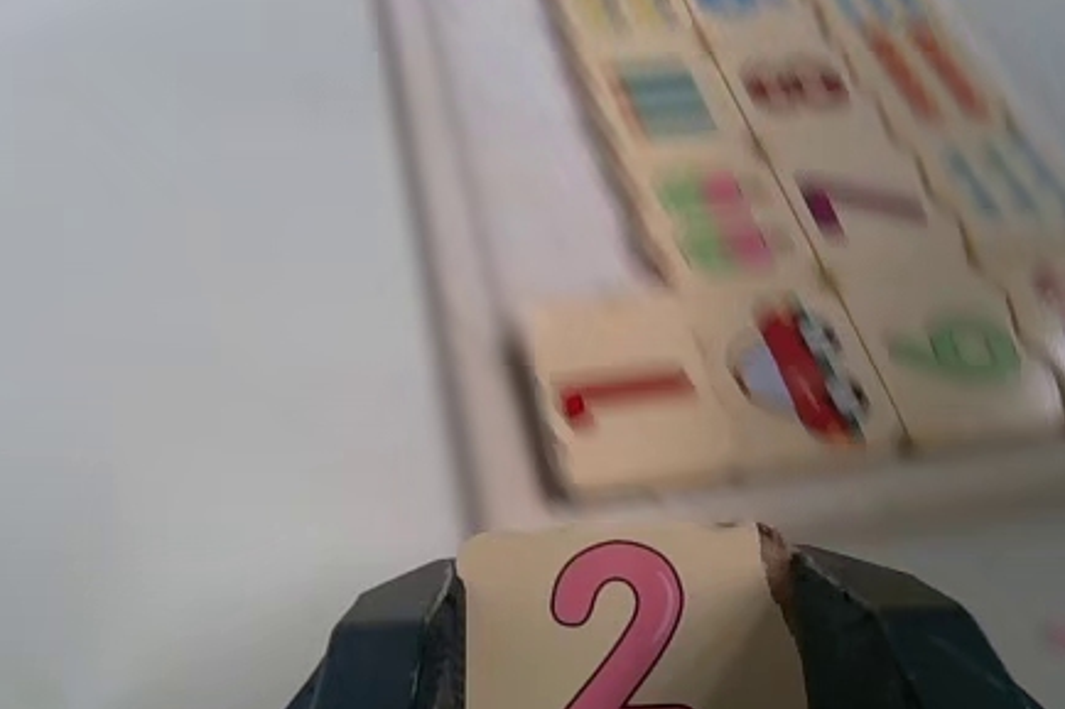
Operator: Is the tile narrow enough for the robot's fingers, which open to 0.04 metres? True or false?
Robot: True.
Operator: For moving the tile to the pale wooden puzzle board at 531,236, state the direction in the image: up or down.
Robot: up
